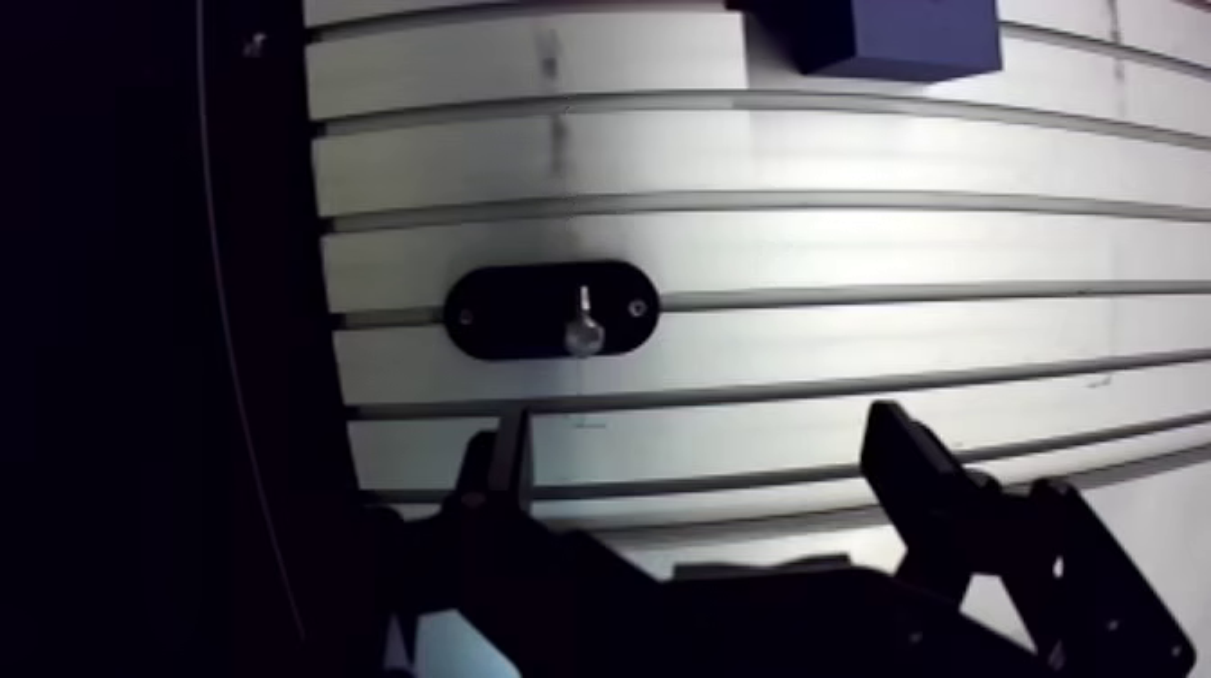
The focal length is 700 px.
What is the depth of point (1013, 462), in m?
0.366
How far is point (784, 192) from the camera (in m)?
0.332
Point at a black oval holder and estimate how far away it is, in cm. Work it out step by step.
Position in the image: (521, 311)
Endpoints: (442, 316), (659, 304)
Size in the image = √((659 - 442)² + (316 - 304)²) = 217 px
Physical size ≈ 10.5 cm
Distance from the camera = focal length · physical size / size in the image = 700 · 10.5 / 217 = 33.9 cm
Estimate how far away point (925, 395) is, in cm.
35.4
